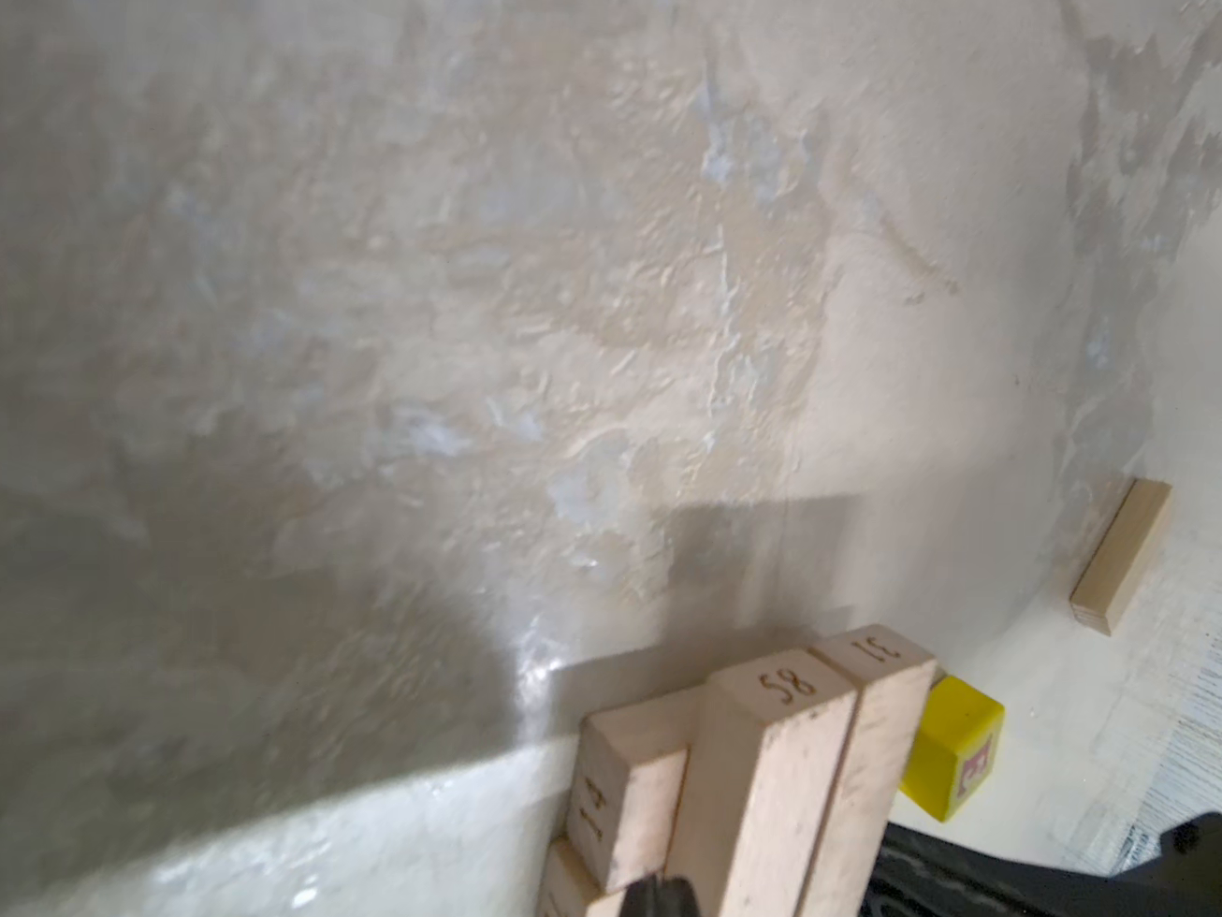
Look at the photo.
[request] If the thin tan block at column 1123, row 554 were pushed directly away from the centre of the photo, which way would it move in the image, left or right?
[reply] Right.
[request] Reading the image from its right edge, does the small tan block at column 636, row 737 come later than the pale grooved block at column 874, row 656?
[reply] Yes.
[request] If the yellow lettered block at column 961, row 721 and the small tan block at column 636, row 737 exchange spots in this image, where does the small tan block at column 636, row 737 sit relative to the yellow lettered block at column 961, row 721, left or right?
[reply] Right.
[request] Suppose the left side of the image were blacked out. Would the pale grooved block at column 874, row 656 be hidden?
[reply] No.
